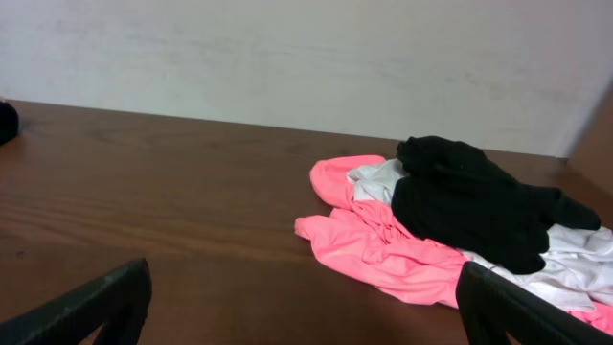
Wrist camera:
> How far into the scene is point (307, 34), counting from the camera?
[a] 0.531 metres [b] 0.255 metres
a
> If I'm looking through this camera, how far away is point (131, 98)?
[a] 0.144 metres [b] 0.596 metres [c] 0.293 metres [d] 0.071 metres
b
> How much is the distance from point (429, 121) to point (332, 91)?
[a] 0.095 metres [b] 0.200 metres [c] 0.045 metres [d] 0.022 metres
b
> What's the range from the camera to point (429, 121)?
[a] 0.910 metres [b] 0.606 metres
b
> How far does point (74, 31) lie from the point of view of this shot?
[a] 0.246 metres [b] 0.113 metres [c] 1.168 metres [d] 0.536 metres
d
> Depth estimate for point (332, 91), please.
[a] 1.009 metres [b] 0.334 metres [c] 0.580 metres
c
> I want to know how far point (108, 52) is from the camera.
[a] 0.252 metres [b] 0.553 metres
b
